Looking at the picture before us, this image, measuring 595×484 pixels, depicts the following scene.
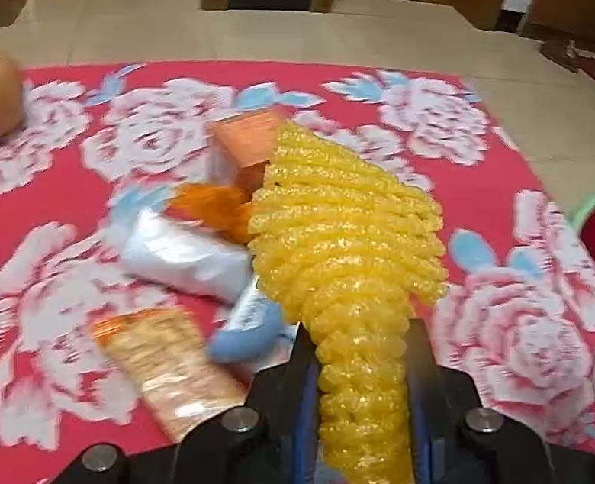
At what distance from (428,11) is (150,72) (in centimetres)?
206.6

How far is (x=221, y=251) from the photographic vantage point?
0.235 meters

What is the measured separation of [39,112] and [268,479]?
0.360 m

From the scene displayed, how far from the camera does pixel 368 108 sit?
392 mm

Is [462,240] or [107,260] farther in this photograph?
[462,240]

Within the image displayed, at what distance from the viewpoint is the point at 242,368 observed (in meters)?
0.209

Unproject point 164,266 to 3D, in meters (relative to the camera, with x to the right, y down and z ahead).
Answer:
(-0.069, 0.013, 0.237)

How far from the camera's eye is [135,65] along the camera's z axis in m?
0.387

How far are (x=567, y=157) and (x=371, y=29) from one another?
3.060 ft

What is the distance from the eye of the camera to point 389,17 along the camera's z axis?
187.4cm

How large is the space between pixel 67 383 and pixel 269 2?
1.813 meters

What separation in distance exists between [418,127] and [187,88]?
20.1 cm

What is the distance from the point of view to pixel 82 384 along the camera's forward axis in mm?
207

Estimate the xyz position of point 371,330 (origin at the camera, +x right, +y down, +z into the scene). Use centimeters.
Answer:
(1.6, 1.9, 9.8)

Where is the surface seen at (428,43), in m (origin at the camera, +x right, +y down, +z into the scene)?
(0.528, -0.824, 1.771)

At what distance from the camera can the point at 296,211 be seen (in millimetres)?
111

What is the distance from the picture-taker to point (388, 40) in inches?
67.88

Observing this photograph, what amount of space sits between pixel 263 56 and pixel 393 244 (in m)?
1.505

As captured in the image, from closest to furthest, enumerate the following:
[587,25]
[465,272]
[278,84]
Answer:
[465,272], [278,84], [587,25]

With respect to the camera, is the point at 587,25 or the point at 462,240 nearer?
the point at 462,240

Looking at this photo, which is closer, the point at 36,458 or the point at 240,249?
the point at 36,458

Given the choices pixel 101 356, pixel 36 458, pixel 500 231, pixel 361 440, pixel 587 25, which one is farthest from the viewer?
pixel 587 25

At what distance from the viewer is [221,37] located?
5.014 ft
